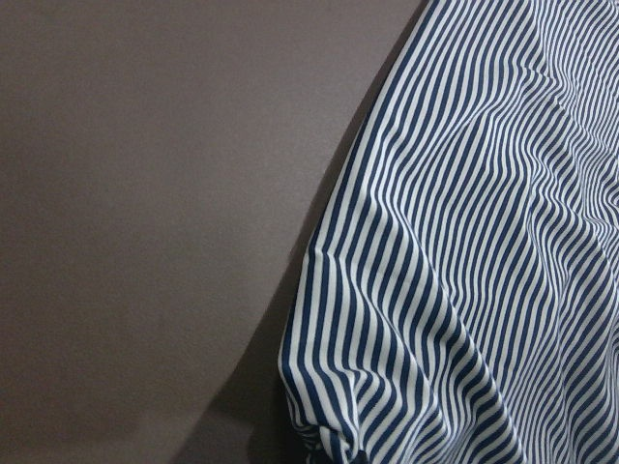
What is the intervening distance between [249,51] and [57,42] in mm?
71

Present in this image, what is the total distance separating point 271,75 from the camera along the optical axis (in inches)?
7.60

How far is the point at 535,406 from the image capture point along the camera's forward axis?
256mm

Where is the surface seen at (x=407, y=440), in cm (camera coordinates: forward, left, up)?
(19.2, -4.2, -8.8)

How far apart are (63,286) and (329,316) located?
0.10 m

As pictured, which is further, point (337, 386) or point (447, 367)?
point (447, 367)

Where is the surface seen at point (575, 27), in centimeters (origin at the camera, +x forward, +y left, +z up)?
(32.9, -19.6, 15.3)

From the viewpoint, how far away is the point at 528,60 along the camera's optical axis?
28.8 cm

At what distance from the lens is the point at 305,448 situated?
185mm

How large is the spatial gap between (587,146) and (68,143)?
328 millimetres

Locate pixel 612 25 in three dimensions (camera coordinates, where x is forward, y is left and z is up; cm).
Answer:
(35.5, -24.1, 16.7)

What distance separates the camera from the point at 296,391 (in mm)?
173

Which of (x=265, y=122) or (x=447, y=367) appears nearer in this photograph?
(x=265, y=122)

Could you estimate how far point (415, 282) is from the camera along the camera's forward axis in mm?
204

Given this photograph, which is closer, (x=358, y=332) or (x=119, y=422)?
(x=119, y=422)

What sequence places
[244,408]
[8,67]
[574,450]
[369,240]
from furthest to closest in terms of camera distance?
[574,450]
[369,240]
[244,408]
[8,67]

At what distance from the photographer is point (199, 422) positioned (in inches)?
6.45

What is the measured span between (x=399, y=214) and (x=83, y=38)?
146 mm

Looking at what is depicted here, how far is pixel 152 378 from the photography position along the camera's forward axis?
0.16 m

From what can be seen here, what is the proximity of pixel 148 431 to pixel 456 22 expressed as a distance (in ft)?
0.83

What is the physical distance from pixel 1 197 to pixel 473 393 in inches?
8.21

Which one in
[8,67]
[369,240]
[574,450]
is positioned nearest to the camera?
[8,67]

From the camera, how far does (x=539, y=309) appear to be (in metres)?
0.26
